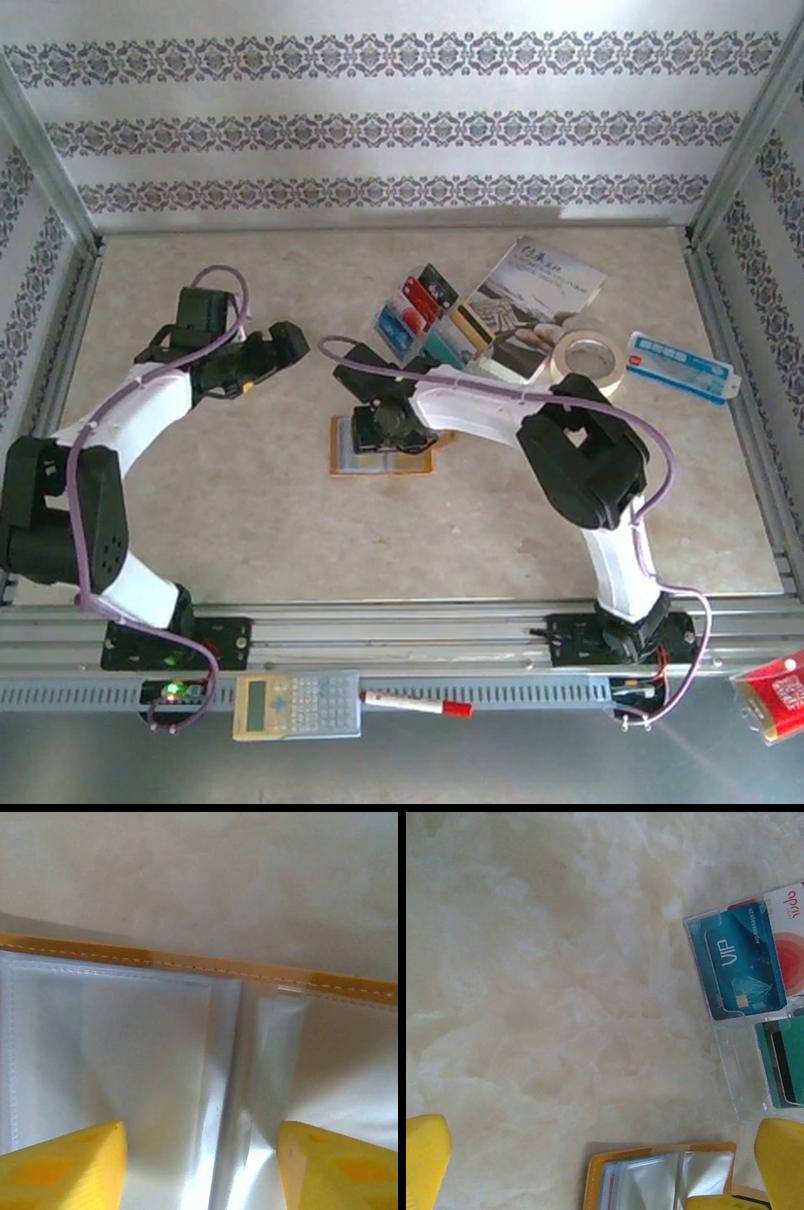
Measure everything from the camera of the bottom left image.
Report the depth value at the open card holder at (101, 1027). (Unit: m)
about 0.094 meters

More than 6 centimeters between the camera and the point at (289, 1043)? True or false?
true

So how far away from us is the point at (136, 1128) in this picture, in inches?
about 3.9 inches

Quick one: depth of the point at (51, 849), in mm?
about 92 millimeters

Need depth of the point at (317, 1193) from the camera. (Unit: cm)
about 6.5 centimeters

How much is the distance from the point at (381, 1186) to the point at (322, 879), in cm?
about 7.0 centimeters

